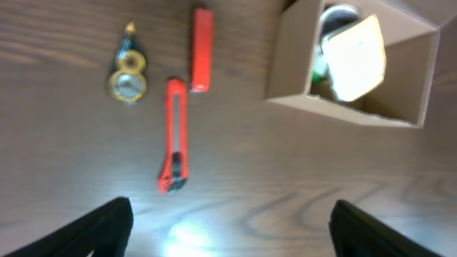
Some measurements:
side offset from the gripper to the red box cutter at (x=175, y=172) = left 7.1 cm
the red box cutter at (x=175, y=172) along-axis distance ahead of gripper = 17.5 cm
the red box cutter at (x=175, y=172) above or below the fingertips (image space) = above
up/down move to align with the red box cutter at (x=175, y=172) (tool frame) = down 11.1 cm
